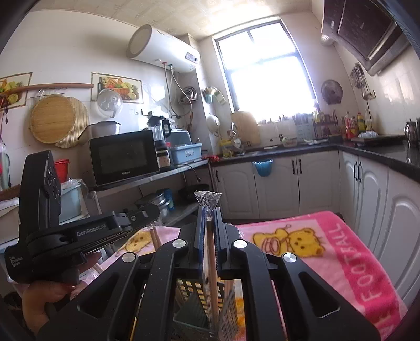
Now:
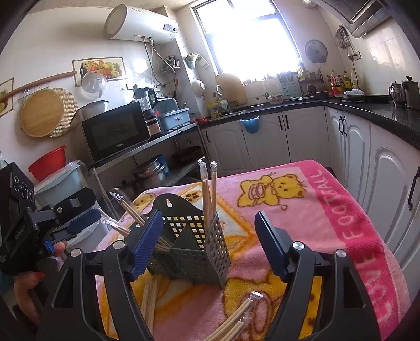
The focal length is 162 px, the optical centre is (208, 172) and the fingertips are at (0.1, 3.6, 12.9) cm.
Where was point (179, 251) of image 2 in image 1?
[185, 325]
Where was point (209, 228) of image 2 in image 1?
[222, 309]
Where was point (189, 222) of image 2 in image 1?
[196, 288]
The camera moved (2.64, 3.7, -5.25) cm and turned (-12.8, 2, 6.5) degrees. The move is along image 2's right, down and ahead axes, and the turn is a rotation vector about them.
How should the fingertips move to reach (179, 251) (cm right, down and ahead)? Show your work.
Match in image 1: (185, 325)
Lens distortion: too large to triangulate
Estimated depth ~ 21.2 cm
Right of the camera ~ -4.1 cm
Down from the camera ~ 11.4 cm
From the fingertips = (right, down, depth) - fingertips = (-4.1, 11.4, 21.2) - (0.1, 3.6, 12.9) = (-4.2, 7.8, 8.3) cm
Between the fingers? no
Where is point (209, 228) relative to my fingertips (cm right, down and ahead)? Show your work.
Match in image 1: (222, 309)
Lens distortion: too large to triangulate
Estimated depth ~ 21.6 cm
Right of the camera ~ 0.2 cm
Down from the camera ~ 7.8 cm
From the fingertips = (right, down, depth) - fingertips = (0.2, 7.8, 21.6) - (0.1, 3.6, 12.9) = (0.1, 4.2, 8.7) cm
Between the fingers? no
